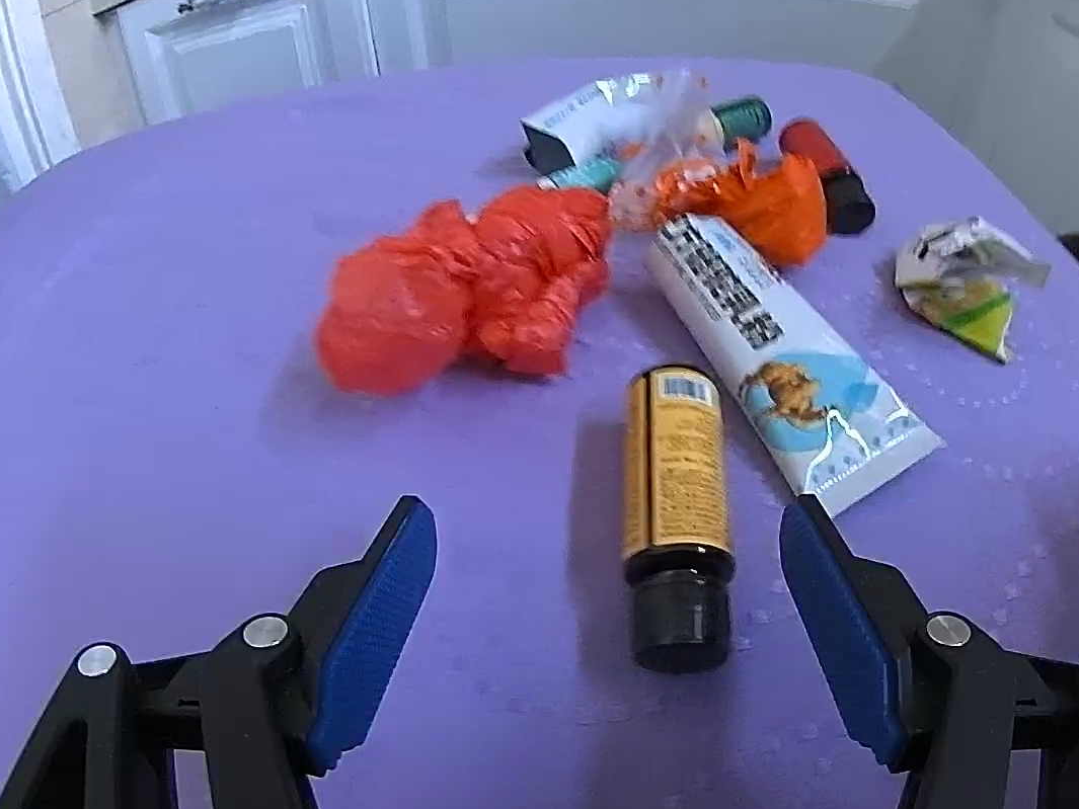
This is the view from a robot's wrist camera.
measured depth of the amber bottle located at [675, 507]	123 mm
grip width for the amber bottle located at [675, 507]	22 mm
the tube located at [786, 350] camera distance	161 mm
